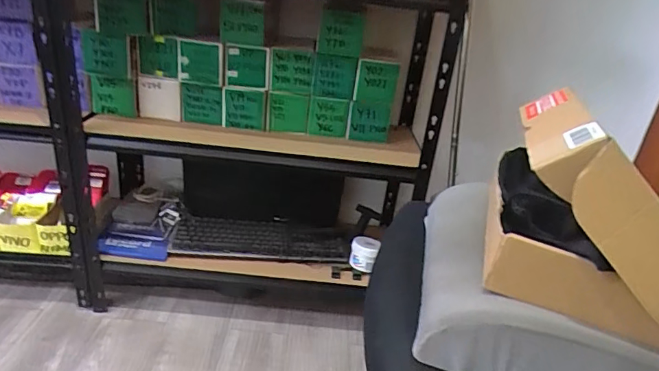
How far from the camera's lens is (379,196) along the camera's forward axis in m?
1.09

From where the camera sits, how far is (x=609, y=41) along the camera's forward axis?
1.18 metres

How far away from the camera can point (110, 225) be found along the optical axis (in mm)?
1120

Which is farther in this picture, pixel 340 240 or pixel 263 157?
pixel 340 240

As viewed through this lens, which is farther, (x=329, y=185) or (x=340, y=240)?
(x=340, y=240)

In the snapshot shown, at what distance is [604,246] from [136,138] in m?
0.82

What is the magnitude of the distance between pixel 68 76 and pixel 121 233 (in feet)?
1.38

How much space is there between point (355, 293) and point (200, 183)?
0.45 metres

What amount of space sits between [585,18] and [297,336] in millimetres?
1048

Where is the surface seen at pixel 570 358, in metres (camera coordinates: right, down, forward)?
(0.238, 0.171, 0.456)

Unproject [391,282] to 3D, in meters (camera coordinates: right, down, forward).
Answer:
(0.122, 0.191, 0.906)

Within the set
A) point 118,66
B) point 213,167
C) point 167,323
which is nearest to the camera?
point 118,66

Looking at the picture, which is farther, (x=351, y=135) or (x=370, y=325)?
(x=351, y=135)

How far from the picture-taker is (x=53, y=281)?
1.16 metres

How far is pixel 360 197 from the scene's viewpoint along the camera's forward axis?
110.2 cm

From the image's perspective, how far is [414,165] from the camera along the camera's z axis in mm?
974

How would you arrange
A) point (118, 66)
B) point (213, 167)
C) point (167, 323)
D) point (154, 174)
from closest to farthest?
point (118, 66) → point (213, 167) → point (167, 323) → point (154, 174)

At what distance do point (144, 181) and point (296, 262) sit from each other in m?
0.47

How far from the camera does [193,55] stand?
879mm

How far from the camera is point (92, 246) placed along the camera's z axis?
1.01 meters

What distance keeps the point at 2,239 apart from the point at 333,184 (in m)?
0.72

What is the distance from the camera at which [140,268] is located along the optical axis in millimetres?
1061

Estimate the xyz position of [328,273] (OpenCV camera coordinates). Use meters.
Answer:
(-0.003, 0.215, 1.122)
